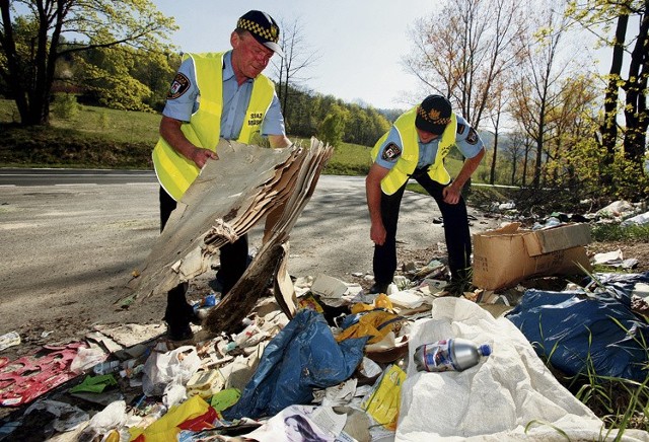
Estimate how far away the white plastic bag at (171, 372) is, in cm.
219.5
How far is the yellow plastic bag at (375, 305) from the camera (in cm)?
274.0
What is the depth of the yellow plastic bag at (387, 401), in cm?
177.6
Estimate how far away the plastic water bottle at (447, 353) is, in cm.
164.0
